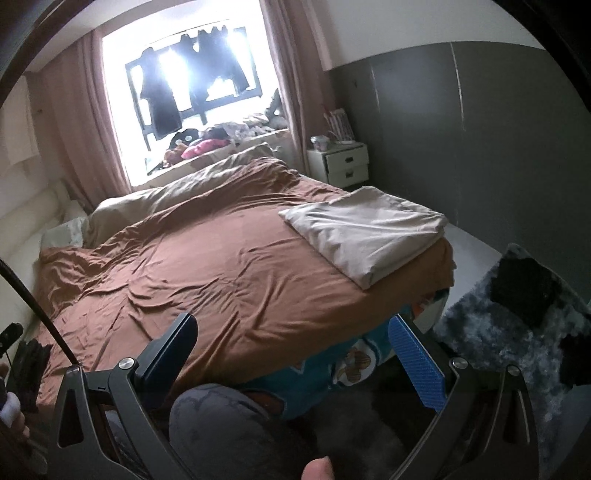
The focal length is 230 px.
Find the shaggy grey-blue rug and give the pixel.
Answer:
[499, 343]

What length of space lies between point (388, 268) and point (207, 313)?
43.8 cm

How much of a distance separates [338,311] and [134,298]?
2.044 feet

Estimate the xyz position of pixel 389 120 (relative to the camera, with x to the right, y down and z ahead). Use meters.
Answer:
(0.743, -0.988, 1.521)

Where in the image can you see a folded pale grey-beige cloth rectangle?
(366,235)

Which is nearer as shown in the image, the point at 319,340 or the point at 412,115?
the point at 319,340

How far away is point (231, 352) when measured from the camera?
41.1 centimetres

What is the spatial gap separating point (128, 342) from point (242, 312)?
34.1 cm

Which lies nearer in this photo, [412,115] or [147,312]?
[147,312]

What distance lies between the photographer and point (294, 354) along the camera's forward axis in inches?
17.64

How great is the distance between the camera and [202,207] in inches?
42.38

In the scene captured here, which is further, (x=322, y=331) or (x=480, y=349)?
(x=480, y=349)

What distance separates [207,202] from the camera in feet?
3.549

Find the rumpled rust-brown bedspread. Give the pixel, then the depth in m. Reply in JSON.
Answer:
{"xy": [207, 273], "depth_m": 0.651}

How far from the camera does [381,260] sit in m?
0.491

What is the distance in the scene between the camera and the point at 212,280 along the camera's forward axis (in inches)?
24.16

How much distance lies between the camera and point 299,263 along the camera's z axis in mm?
615

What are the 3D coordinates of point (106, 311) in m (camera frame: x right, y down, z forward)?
(-0.652, 0.225, 0.576)

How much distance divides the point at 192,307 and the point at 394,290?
502mm

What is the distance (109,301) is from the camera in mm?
624
